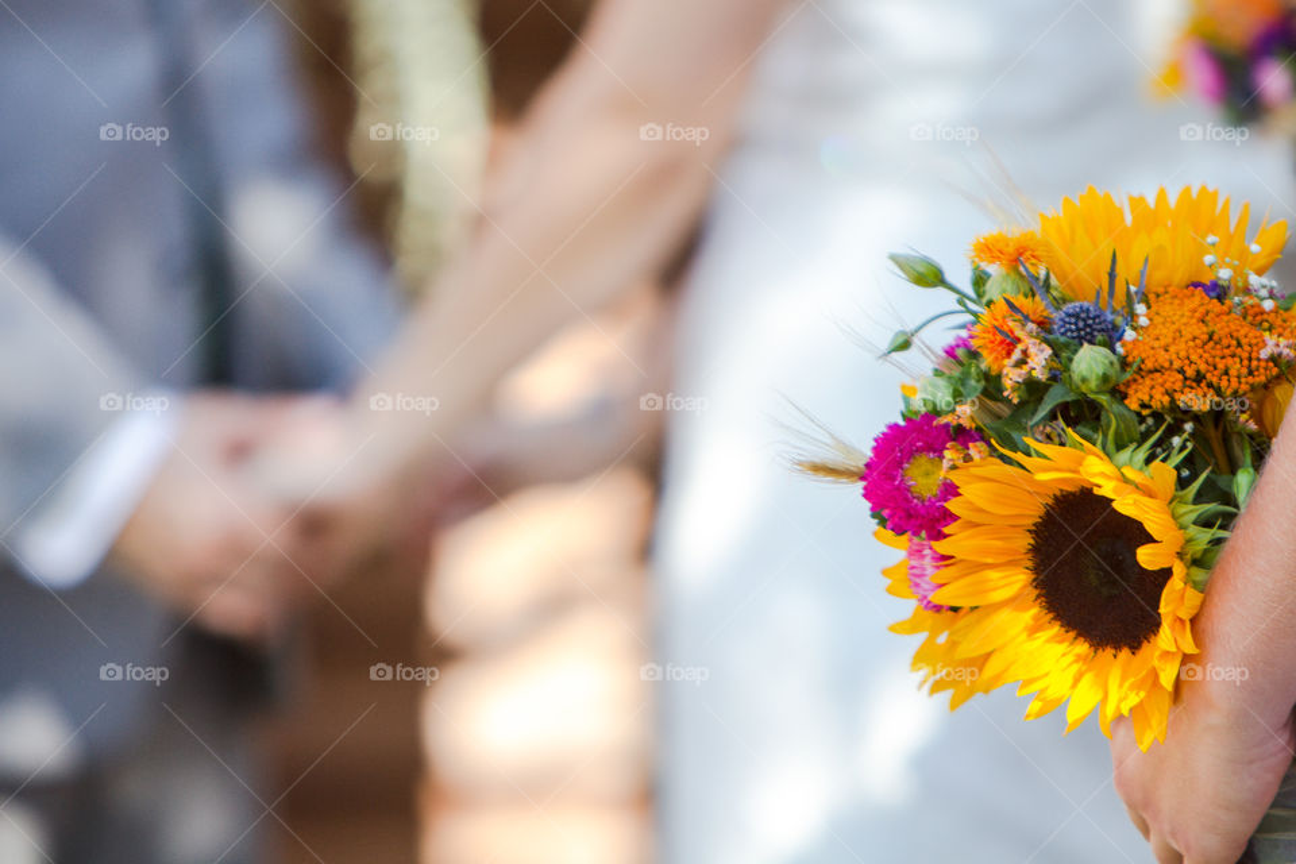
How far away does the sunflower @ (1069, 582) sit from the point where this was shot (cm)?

49.5

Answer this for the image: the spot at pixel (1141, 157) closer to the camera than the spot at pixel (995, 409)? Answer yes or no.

No

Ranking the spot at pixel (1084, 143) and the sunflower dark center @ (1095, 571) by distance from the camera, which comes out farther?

spot at pixel (1084, 143)

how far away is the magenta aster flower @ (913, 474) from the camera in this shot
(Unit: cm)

50.8

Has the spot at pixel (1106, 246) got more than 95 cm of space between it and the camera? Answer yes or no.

No

